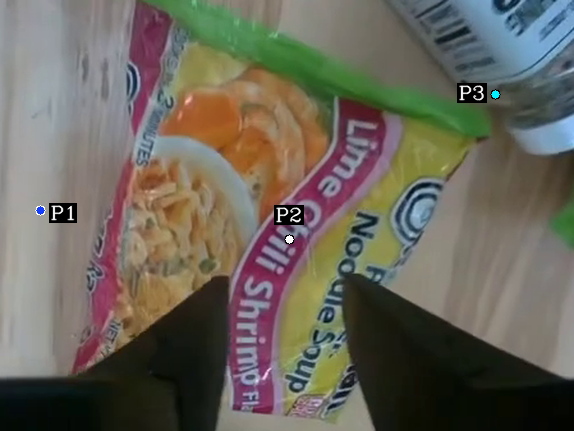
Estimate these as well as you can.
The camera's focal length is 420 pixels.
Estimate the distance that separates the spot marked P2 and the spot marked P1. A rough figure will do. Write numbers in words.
four inches
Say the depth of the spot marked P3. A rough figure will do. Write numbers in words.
six inches
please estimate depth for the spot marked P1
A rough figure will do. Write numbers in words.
six inches
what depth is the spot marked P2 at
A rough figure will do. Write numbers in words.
five inches
